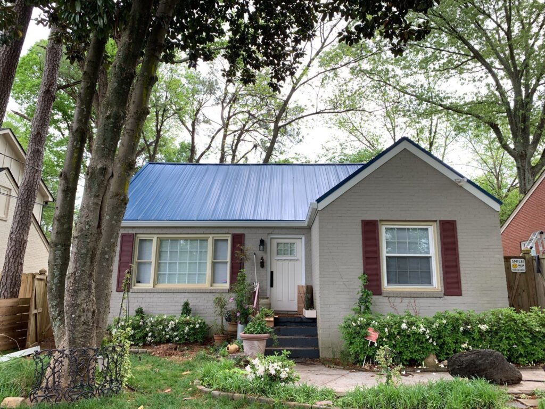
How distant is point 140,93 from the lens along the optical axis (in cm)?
537

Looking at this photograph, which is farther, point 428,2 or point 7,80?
point 7,80

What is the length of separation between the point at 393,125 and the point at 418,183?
17920 millimetres

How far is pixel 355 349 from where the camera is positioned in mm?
6926

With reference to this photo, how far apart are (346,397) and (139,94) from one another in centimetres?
496

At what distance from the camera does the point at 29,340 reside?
8.44m

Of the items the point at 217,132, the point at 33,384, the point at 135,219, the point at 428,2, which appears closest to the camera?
the point at 33,384

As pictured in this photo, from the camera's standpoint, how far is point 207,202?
11039mm

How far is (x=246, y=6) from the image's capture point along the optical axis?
7.18 m

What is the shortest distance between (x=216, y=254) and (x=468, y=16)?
51.3 ft

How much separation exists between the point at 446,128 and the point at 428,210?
20.1m

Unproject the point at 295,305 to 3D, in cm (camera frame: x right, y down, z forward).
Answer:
(64, 280, 1005)

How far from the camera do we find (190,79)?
78.5 ft

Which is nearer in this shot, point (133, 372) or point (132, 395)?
point (132, 395)

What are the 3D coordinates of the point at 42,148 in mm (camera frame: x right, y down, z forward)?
(-6433, -1573, 10203)

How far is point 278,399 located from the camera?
4.43 metres

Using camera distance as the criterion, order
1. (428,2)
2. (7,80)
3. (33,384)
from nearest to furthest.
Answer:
1. (33,384)
2. (428,2)
3. (7,80)

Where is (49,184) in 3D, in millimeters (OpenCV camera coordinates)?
(-16559, -1480, 27016)

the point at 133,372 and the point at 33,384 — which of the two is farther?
the point at 133,372

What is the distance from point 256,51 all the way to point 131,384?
22.6 feet

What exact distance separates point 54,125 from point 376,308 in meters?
22.0

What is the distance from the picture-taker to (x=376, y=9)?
243 inches

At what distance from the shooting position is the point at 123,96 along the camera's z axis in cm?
514
